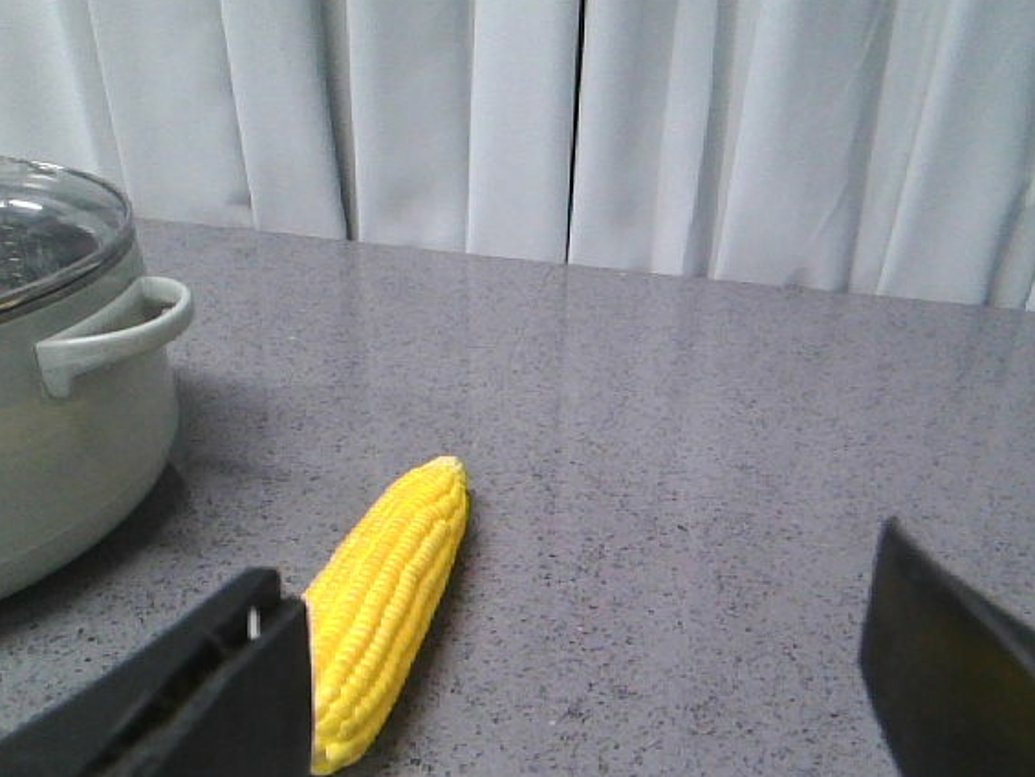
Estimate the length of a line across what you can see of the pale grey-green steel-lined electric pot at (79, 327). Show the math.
Real size ≈ 18.2 cm
Edge pixels: (87, 175), (87, 547)
Size in pixels = 547 - 175 = 372 px
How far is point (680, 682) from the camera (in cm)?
37.9
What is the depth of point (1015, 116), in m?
0.680
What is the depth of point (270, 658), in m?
0.103
